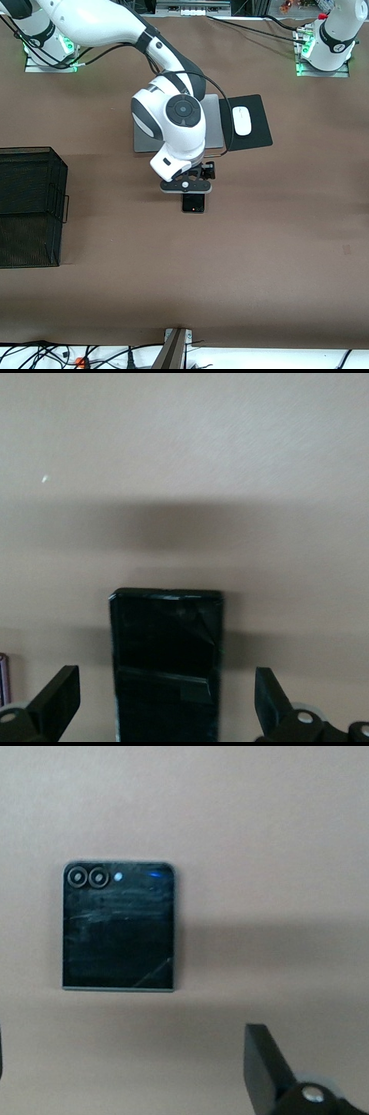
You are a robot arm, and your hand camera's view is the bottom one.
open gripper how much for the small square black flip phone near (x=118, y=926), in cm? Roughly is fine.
Around 7 centimetres.

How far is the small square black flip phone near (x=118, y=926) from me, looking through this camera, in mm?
Around 265 millimetres.

